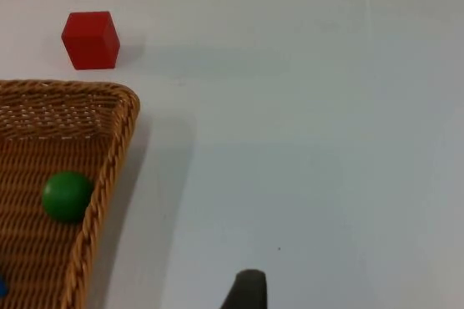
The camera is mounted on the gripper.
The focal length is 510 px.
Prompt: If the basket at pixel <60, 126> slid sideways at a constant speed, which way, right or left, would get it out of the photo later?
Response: right

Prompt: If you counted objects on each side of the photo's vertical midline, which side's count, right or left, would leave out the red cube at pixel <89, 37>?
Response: right

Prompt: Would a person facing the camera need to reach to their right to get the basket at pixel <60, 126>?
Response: yes

